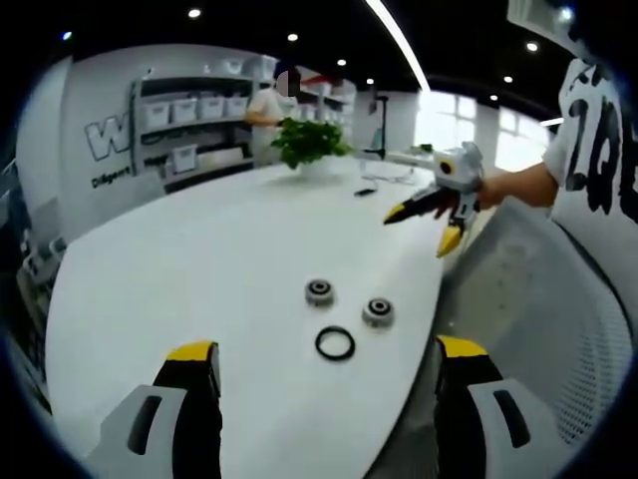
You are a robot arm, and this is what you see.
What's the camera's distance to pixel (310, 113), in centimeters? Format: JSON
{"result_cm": 315.0}

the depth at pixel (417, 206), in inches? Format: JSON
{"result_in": 13.8}

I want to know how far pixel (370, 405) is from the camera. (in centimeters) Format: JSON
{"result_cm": 16.2}

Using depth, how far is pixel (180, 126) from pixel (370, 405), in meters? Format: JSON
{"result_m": 2.445}

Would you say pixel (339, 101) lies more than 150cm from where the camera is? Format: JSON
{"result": true}

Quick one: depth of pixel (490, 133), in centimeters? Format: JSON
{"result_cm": 301.2}

